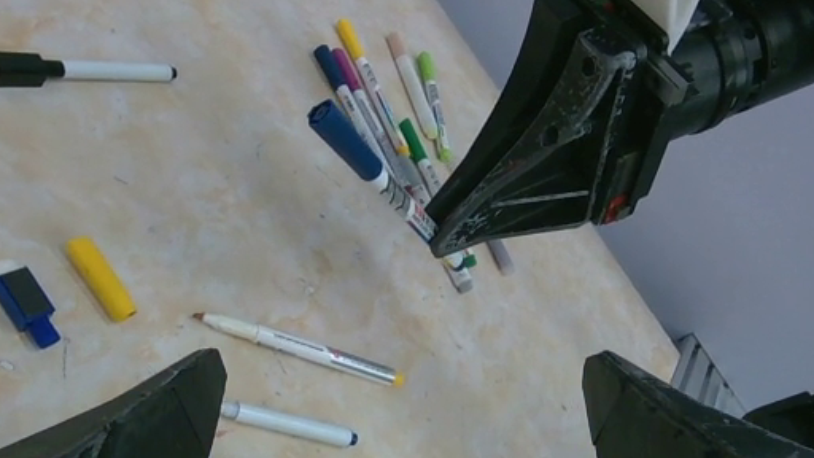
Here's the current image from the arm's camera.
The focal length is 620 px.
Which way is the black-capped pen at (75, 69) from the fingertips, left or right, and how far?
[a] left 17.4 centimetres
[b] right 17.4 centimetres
[a] left 17.4 centimetres
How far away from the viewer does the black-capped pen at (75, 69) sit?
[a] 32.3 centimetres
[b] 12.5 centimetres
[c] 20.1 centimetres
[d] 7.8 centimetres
[a] 32.3 centimetres
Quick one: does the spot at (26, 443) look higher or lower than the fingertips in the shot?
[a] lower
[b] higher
[a] lower
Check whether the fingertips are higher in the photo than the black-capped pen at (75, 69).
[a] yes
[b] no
[b] no
